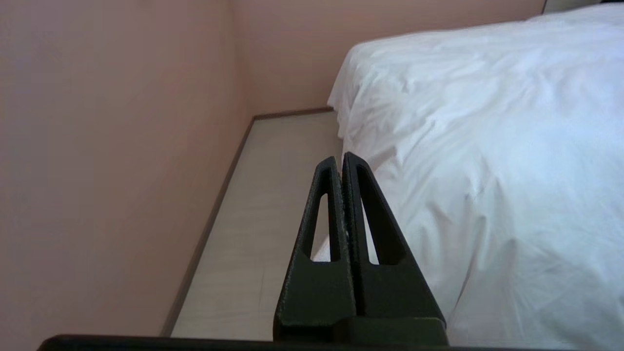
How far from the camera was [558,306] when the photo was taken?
449 millimetres

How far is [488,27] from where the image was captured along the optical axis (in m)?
1.729

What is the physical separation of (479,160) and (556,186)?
11.1 cm

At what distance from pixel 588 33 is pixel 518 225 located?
1.237 meters

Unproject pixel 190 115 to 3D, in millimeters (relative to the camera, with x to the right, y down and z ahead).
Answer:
(-517, -272, 1324)

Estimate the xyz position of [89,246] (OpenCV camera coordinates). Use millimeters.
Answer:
(-484, 145, 676)

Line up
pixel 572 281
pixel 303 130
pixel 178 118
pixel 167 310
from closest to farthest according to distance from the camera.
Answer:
pixel 572 281 → pixel 167 310 → pixel 178 118 → pixel 303 130

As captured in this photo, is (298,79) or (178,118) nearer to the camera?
(178,118)

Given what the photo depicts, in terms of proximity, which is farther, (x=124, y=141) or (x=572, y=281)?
(x=124, y=141)

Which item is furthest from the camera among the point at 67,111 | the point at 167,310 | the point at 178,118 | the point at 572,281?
the point at 178,118

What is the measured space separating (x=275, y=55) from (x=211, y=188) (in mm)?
1443

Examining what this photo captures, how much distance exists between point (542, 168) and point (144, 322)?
3.183 feet

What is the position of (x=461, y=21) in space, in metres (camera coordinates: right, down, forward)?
(1.167, -1.255, 2.481)

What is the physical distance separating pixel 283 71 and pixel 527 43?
1.771 meters

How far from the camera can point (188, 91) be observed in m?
1.329

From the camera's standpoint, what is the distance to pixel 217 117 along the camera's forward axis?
5.548 feet

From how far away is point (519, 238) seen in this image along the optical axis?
0.454 m

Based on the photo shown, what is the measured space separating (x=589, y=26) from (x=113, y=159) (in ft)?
6.081

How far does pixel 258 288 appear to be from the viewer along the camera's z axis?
106.5 centimetres

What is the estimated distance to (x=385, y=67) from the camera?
1127 mm

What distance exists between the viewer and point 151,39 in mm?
1051

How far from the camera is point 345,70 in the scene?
71.57 inches

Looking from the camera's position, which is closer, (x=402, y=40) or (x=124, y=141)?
(x=124, y=141)
